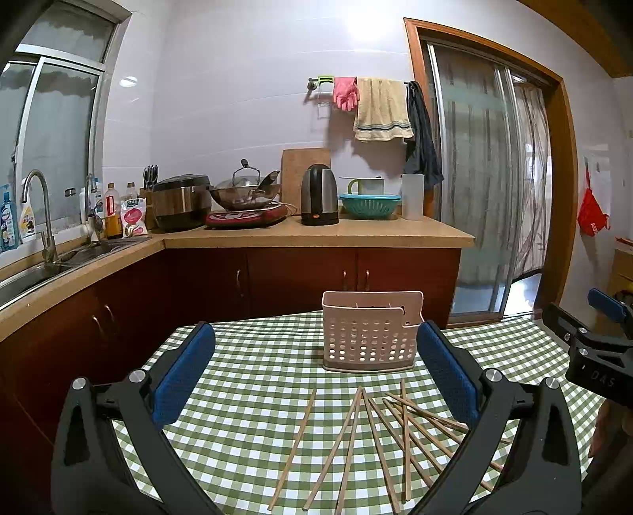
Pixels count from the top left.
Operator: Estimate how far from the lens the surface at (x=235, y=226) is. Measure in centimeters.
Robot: 89.5 cm
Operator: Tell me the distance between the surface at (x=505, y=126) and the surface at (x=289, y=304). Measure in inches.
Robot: 72.6 in
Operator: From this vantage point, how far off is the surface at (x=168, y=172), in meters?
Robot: 1.311 m
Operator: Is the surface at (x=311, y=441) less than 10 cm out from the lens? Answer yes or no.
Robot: no
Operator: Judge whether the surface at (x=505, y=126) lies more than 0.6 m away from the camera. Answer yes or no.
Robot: yes
